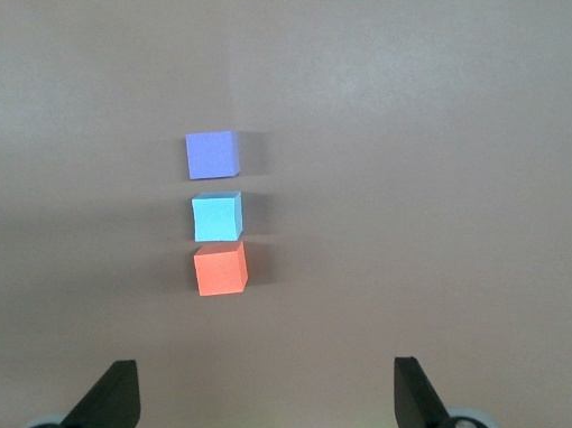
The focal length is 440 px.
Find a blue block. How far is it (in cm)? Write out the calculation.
Position in the image: (211, 149)
Edge pixels: (187, 157), (237, 153)
Apparent span = √((237 - 187)² + (157 - 153)²) = 50 px
Physical span ≈ 6.7 cm
Distance from the camera = focal length × physical span / apparent span = 440 × 6.7 / 50 = 59.0 cm
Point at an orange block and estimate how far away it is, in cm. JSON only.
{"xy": [221, 270], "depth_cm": 60.3}
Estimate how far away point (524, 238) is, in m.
0.65
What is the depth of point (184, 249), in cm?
65.9
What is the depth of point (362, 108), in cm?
61.4
